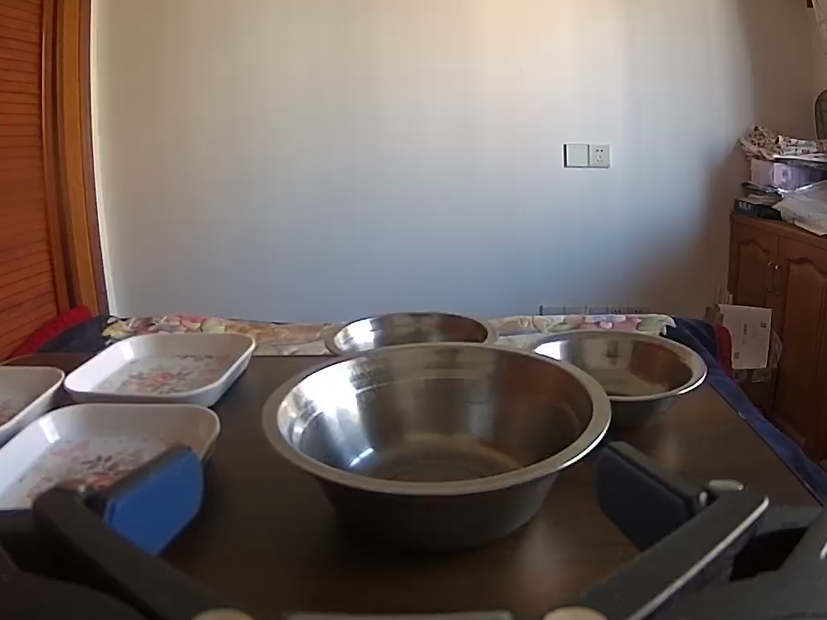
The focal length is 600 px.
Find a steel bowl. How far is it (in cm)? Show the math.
Location: (400, 328)
Edge pixels: (324, 337), (484, 324)
Size in the image = √((484 - 324)² + (337 - 324)²) = 161 px
Actual size ≈ 11.9 cm
Depth = focal length × actual size / size in the image = 600 × 11.9 / 161 = 44.3 cm
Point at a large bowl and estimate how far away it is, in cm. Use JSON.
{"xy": [428, 444], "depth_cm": 33.8}
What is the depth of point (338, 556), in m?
0.253
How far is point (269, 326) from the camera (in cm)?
148.7
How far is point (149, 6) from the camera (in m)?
1.973
